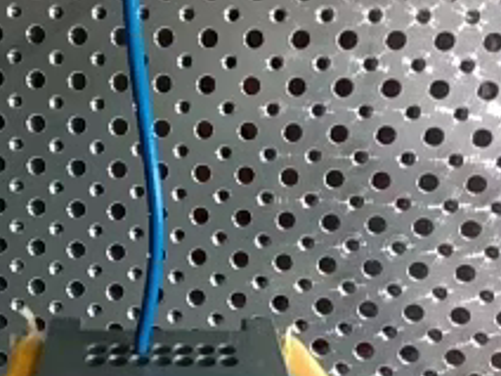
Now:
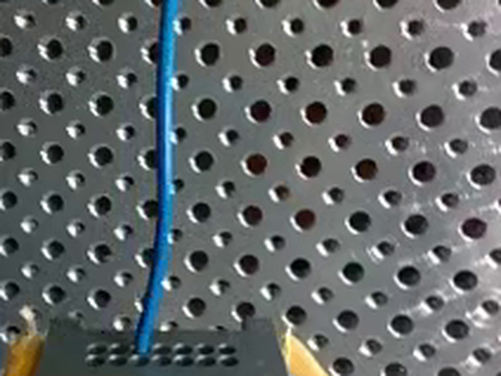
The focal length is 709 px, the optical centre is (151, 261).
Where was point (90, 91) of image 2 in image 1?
[29, 277]
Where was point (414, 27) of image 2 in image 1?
[267, 240]
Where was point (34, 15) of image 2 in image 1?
out of view
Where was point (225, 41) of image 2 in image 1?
[130, 245]
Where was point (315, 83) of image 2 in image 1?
[197, 278]
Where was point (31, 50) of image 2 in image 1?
out of view
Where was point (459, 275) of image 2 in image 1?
out of view
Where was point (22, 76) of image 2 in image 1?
out of view
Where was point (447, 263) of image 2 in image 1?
out of view
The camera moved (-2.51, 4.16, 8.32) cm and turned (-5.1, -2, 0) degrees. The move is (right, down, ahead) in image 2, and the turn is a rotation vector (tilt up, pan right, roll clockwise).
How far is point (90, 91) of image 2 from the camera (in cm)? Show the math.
Same point in image 1: (29, 277)
Lens distortion: small
With the camera's turn undone = (29, 277) rotated by (5.1, 2, 0) degrees = (54, 214)
Parallax in y = 214 - 91 = 123 px
Pixels from centre = 214 - 261 = -47 px
Depth = (focal length * move down - pixels from centre * move ahead) / parallax = (709 * 4.16 - (-47) * 8.32) / 123 = (2949.44 - (-391.04)) / 123 = 3340.48 / 123 = 27.2 cm
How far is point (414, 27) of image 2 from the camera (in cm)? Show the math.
Same point in image 1: (267, 240)
Lens distortion: small
With the camera's turn undone = (267, 240) rotated by (5.1, 2, 0) degrees = (293, 176)
Parallax in y = 176 - 27 = 149 px
Pixels from centre = 176 - 261 = -85 px
Depth = (focal length * move down - pixels from centre * move ahead) / parallax = (709 * 4.16 - (-85) * 8.32) / 149 = (2949.44 - (-707.2)) / 149 = 3656.64 / 149 = 24.5 cm
